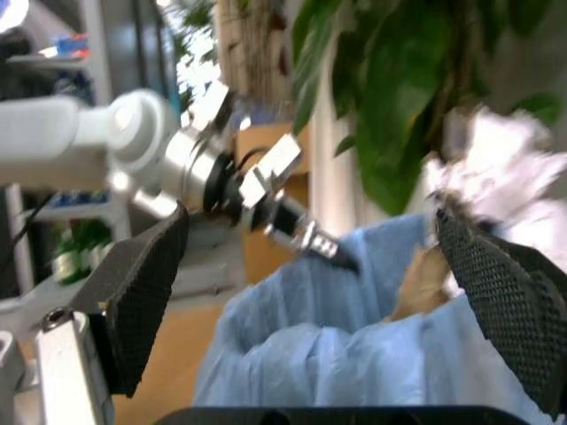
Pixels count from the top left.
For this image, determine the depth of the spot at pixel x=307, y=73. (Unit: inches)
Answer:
23.9
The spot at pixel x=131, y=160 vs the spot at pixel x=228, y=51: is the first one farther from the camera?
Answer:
no
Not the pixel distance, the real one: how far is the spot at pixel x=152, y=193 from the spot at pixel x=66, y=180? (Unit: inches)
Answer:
5.2
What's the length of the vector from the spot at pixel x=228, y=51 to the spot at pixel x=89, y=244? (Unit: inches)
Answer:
40.9
